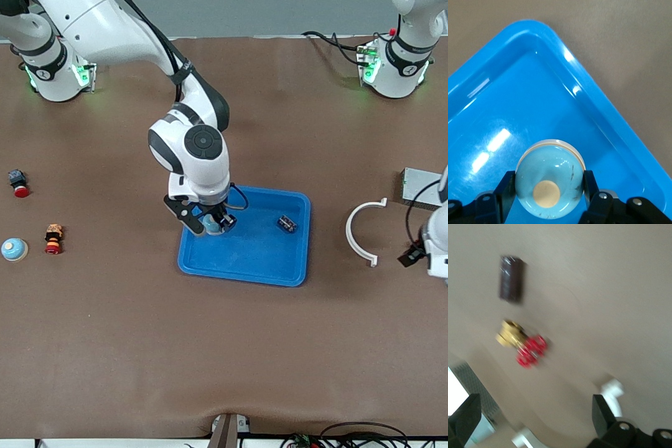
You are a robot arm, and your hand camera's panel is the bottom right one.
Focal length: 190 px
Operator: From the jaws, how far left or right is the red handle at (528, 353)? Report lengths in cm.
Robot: Maybe 1.7 centimeters left.
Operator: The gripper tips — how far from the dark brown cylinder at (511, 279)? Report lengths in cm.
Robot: I'd put it at 18.1 centimeters.
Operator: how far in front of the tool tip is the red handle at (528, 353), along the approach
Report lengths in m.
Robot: About 0.099 meters along the axis.
